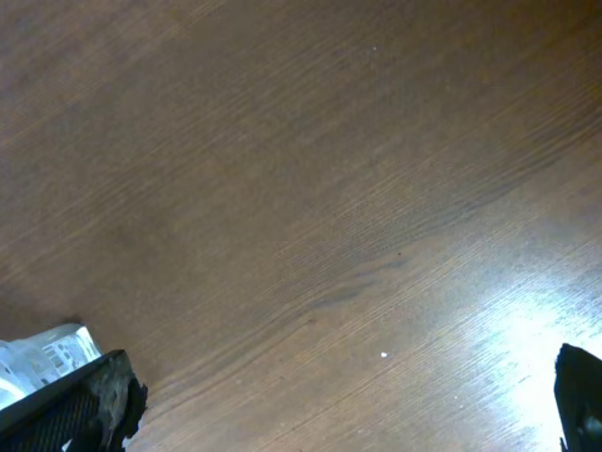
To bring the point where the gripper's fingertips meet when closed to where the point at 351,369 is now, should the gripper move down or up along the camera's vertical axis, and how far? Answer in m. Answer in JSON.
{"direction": "down", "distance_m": 0.094}

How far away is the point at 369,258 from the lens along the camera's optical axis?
358 millimetres

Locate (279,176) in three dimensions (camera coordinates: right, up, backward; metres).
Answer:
(-0.018, 0.043, -0.360)

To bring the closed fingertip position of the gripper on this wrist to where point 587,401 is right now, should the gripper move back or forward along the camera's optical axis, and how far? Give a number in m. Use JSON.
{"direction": "back", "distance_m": 0.021}

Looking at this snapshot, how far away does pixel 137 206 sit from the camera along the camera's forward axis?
36.6 cm

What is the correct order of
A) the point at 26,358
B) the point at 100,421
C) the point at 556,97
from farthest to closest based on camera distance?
1. the point at 556,97
2. the point at 26,358
3. the point at 100,421

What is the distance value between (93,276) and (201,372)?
12.7 cm

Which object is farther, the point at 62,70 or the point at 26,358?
the point at 62,70

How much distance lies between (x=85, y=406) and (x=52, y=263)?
345 millimetres

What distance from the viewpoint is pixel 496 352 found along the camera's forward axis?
35.6cm

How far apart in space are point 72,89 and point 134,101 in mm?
55

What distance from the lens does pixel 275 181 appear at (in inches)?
14.18

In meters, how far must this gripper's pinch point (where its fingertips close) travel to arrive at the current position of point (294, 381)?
0.289

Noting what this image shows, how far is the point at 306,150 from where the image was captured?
358 mm

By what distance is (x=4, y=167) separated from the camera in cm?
37.0

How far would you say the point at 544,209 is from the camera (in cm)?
35.0

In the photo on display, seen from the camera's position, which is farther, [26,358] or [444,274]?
[444,274]

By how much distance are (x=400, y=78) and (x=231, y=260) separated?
219 mm

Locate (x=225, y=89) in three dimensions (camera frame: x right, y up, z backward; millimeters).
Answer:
(-66, 119, -360)

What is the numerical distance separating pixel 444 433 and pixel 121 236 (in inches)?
13.35

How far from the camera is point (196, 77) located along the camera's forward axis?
0.361m

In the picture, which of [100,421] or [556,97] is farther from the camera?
[556,97]

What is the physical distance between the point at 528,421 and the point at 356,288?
0.658 ft

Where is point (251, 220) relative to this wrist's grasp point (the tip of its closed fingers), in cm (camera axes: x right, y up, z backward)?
(-4.9, 3.9, -26.7)

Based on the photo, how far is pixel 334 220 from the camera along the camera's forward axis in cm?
35.9

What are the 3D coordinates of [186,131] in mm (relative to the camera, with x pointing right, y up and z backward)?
(-99, 83, -362)

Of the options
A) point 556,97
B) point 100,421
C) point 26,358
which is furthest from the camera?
point 556,97
